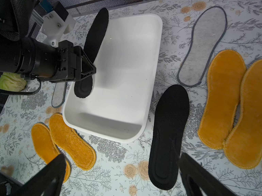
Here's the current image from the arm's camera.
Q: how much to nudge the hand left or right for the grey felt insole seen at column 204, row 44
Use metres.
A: 0.235 metres right.
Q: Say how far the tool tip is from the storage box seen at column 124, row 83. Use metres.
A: 0.290 metres.
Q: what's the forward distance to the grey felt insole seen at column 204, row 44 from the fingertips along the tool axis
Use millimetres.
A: 293 millimetres.
